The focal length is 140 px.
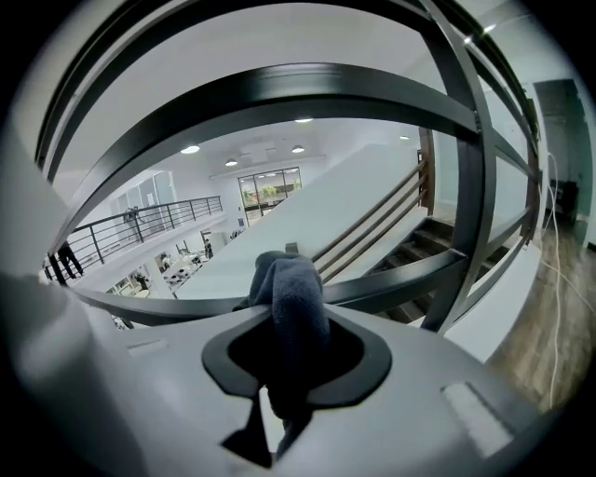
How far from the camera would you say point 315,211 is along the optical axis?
1548 mm

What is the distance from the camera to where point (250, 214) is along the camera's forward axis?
25.182 ft

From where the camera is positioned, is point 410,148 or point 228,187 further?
point 228,187

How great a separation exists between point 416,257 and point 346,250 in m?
0.823

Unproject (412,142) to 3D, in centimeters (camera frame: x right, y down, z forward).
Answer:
(253.0, -212.7, 239.0)

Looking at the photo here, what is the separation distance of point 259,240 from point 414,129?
4005 millimetres

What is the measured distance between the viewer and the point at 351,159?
4.633ft

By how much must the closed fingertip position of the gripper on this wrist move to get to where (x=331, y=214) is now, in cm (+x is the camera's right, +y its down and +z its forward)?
(33.9, -28.0, 145.4)

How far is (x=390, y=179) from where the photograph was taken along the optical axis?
1470 mm

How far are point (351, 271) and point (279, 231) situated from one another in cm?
103.8

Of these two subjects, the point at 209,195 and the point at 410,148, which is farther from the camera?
the point at 209,195

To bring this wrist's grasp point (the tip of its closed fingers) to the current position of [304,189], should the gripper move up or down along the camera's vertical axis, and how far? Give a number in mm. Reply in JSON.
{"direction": "up", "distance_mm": 542}

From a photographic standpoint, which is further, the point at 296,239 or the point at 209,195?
the point at 209,195

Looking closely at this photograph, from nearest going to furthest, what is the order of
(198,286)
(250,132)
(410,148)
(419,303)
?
(419,303) → (410,148) → (198,286) → (250,132)

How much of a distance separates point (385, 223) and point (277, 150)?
6092 millimetres

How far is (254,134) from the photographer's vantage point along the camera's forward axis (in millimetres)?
4709

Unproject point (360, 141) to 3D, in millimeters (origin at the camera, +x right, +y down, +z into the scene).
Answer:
(1546, -2449, 3136)

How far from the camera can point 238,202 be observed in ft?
23.688

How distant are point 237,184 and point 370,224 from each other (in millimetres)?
7308

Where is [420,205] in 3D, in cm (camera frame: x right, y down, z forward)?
(162.9, -40.3, 158.0)

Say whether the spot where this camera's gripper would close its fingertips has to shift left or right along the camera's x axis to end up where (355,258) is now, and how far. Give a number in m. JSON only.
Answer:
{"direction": "right", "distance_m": 0.677}

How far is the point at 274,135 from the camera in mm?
4989

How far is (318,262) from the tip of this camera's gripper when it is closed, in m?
1.621

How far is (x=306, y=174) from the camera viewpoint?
23.382ft

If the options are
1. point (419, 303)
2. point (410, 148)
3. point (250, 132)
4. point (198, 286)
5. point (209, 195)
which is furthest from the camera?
point (209, 195)

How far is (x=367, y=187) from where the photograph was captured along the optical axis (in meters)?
1.491

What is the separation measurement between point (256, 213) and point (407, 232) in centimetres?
732.8
